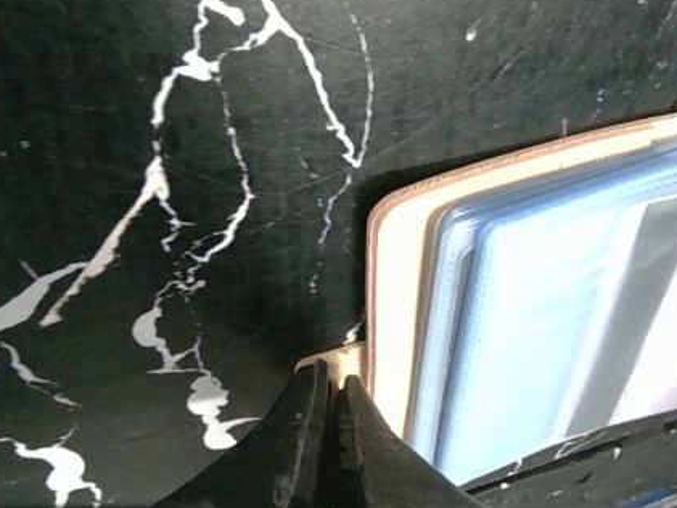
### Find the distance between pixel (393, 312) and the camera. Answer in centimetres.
13.7 cm.

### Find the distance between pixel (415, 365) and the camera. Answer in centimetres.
15.0 cm.

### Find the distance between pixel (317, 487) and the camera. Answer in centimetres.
8.3 cm.

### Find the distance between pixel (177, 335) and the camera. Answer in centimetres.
12.8 cm.

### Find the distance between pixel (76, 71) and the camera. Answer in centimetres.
8.9 cm.

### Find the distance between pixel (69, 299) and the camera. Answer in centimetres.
11.3 cm.

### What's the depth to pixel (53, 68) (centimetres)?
8.8 cm.

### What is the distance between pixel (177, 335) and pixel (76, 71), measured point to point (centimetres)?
5.5 cm.

